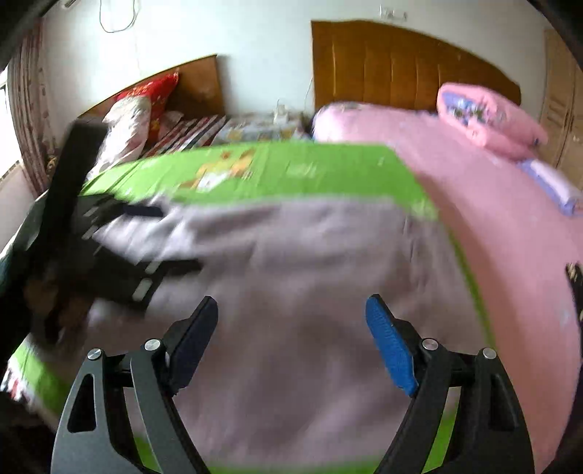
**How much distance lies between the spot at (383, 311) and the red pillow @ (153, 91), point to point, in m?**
1.632

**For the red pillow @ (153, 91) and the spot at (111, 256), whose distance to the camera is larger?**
red pillow @ (153, 91)

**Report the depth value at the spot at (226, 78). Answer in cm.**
117.2

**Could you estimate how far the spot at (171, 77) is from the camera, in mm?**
1055

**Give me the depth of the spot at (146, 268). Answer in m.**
0.133

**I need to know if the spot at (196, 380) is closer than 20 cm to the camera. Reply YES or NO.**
YES

